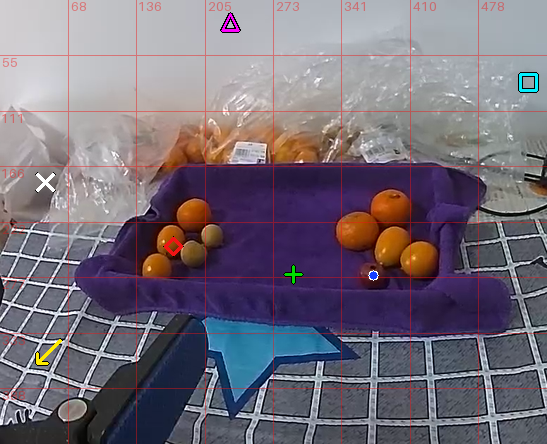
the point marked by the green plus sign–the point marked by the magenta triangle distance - 401 millimetres.
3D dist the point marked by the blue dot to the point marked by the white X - 639 millimetres.
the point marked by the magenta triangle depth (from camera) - 602 millimetres.
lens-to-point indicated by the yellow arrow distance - 376 millimetres.
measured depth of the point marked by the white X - 730 millimetres.
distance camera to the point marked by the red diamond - 457 millimetres.
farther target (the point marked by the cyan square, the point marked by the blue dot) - The point marked by the cyan square.
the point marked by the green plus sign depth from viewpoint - 415 millimetres.
